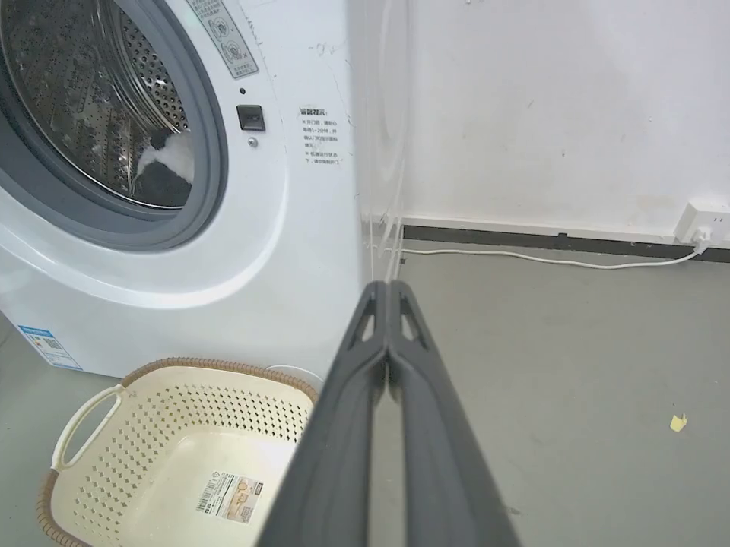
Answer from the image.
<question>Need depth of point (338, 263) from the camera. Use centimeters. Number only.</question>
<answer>38.9</answer>
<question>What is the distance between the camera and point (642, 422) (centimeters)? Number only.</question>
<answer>58.1</answer>
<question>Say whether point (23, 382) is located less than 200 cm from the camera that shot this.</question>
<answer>Yes.</answer>
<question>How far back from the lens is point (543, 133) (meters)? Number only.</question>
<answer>0.758</answer>
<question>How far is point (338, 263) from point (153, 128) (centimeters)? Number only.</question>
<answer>43.2</answer>
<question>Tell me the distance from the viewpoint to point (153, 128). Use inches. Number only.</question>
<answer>23.4</answer>
